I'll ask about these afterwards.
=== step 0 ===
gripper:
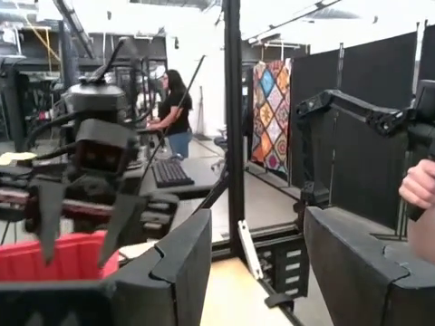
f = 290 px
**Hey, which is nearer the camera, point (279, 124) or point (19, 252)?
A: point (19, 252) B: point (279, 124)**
A

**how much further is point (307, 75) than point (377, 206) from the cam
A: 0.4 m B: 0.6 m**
B

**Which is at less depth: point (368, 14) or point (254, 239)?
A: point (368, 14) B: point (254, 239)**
B

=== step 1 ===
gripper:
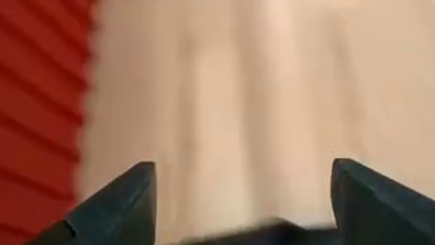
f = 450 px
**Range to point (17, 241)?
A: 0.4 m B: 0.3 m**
B

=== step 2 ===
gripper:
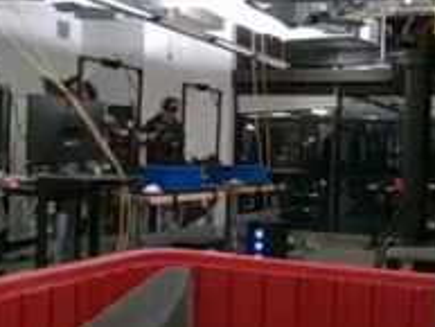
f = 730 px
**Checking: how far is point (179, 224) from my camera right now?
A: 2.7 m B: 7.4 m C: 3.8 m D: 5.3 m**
D

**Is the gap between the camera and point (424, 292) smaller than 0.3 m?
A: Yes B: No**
B

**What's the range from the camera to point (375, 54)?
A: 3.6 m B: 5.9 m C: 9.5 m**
B

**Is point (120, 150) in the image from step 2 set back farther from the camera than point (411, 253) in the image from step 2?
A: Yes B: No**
A

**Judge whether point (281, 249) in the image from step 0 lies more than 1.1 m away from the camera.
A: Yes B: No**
B

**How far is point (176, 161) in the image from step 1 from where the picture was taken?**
0.3 m

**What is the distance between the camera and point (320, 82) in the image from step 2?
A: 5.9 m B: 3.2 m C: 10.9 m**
A

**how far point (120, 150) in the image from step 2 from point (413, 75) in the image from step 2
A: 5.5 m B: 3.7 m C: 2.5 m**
B

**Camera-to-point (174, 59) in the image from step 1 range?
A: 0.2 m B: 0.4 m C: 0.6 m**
B

